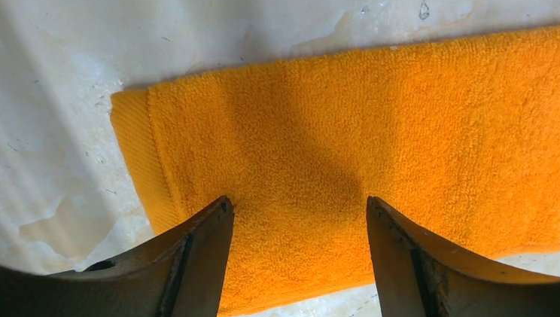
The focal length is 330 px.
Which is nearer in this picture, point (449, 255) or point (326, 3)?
point (449, 255)

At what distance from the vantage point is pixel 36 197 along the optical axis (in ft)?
0.493

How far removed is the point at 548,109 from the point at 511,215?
59 mm

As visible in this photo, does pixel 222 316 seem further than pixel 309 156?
Yes

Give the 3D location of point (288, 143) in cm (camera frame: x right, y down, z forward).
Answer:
(0.4, -0.7, 14.6)

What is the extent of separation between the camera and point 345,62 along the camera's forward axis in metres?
0.135

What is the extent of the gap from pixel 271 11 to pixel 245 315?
0.160 metres

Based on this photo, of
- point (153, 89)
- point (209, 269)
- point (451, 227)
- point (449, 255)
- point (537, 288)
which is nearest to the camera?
point (537, 288)

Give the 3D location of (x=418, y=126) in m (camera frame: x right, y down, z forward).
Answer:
(0.064, -0.015, 0.146)

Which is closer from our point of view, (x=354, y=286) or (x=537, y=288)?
(x=537, y=288)

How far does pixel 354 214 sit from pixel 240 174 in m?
0.060

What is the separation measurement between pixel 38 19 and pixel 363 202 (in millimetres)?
154

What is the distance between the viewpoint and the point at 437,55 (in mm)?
136

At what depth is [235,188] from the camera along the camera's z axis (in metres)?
0.152

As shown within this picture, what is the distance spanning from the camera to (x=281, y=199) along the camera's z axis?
0.508 feet

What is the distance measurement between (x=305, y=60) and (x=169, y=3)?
0.056 metres

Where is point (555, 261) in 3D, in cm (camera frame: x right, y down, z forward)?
(17.4, 6.5, 19.2)

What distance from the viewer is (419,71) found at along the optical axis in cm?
13.8

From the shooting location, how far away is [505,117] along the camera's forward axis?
147 millimetres

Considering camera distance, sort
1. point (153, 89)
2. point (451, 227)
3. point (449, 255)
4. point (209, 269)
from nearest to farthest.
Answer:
point (449, 255)
point (209, 269)
point (153, 89)
point (451, 227)

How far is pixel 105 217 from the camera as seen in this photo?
15.7 centimetres

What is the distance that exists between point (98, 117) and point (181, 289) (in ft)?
0.295

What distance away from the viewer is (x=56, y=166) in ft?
0.478
